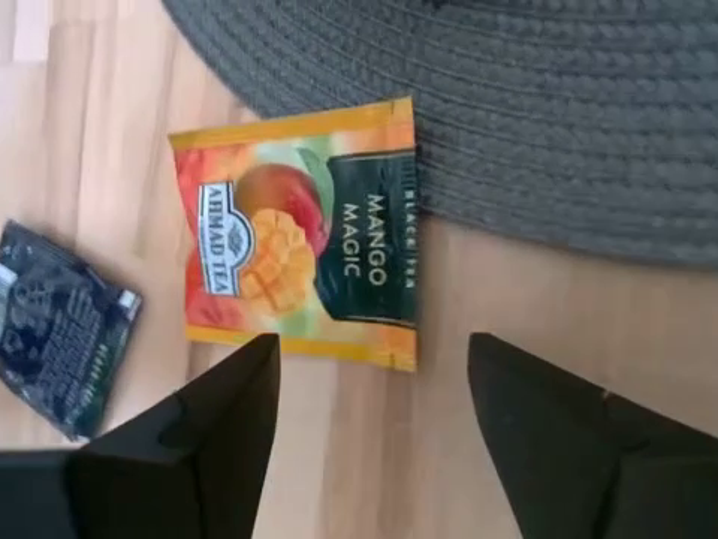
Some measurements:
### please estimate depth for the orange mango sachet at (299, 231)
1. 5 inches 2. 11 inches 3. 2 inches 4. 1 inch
1

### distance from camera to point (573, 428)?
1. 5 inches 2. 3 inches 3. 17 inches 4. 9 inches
2

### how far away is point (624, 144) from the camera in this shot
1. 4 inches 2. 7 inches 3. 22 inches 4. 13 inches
1

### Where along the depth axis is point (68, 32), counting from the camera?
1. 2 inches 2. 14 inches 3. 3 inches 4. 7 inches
4

